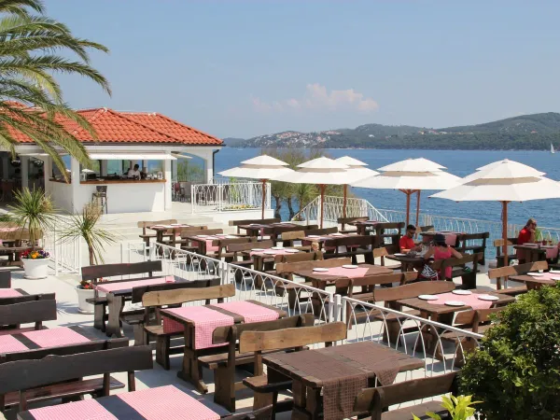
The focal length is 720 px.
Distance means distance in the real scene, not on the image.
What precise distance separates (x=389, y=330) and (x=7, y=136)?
29.3 feet

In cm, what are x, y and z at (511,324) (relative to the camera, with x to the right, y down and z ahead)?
(165, 81, 516)

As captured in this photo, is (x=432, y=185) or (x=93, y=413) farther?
(x=432, y=185)

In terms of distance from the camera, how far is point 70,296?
1273 cm

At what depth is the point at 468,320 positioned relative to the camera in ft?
26.9

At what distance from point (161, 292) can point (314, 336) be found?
8.03 ft

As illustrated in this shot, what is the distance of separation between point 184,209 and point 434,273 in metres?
14.3

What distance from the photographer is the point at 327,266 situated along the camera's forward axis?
11547 millimetres

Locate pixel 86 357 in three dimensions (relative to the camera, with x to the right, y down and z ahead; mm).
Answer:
(-1557, 1182, 5820)

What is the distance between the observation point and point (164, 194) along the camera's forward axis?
2416 centimetres

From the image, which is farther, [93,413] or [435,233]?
[435,233]

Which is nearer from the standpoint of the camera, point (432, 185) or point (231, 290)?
point (231, 290)

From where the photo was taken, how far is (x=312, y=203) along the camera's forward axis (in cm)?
2469

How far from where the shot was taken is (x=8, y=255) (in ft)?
53.3

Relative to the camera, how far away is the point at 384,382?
5750mm

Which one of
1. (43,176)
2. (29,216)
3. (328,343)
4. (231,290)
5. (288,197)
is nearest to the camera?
(328,343)

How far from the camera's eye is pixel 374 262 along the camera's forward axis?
53.9ft

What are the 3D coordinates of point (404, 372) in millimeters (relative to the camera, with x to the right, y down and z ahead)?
(1422, 1859, 8266)

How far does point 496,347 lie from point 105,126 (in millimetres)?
21669

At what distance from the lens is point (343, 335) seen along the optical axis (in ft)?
22.9

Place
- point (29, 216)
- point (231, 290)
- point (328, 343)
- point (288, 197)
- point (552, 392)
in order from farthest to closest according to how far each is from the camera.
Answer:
point (288, 197) > point (29, 216) > point (231, 290) > point (328, 343) > point (552, 392)

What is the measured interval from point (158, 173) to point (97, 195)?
3.97 m

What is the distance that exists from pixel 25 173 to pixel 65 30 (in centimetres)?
1451
